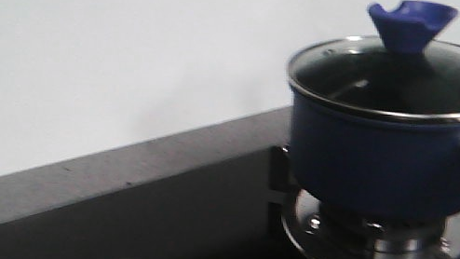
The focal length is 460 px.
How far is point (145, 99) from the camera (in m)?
0.543
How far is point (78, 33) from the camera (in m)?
0.474
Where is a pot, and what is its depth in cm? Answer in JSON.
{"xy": [402, 114], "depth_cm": 27.5}
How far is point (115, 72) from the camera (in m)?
0.511
